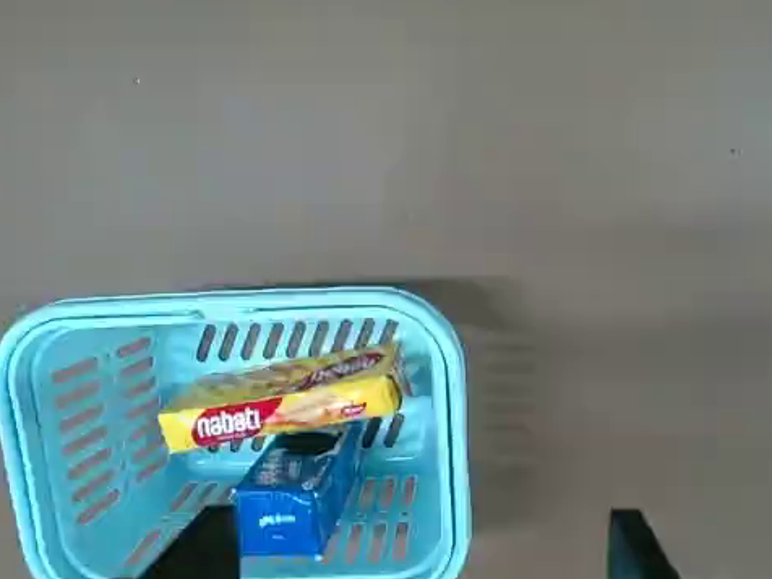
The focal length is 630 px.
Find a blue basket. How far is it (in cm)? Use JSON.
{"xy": [88, 368], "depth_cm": 49.7}
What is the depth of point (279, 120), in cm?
56.1
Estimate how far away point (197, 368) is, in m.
0.61
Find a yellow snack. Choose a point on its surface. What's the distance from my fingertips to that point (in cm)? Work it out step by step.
Where the fingertips would meet: pixel (426, 518), depth ≈ 15.6 cm
Yellow snack: pixel (297, 394), depth ≈ 51.3 cm
Forward = object depth - fingertip depth = 51.3 - 15.6 = 35.7 cm
Right of the fingertips ≈ -12.4 cm
Down from the fingertips ≈ 1.5 cm
Total distance = √(forward² + right² + down²) = √(35.7² + (-12.4)² + 1.5²) = 37.8 cm
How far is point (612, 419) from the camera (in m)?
0.61
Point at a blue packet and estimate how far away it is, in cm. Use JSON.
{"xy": [289, 498], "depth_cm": 44.2}
